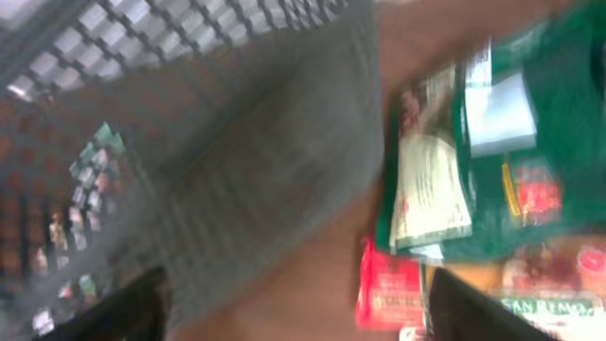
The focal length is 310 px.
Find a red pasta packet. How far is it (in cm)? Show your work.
Pixel: (388, 294)
Edges: (360, 285), (421, 285)
Size in pixels = 421 − 360 = 61 px
True size ≈ 6.1 cm
Depth = focal length × true size / size in pixels = 310 × 6.1 / 61 = 31.0 cm
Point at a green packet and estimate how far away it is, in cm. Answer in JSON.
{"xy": [530, 123], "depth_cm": 23.9}
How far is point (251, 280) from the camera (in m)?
0.40
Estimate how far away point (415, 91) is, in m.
0.37
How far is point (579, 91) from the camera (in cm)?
22.6
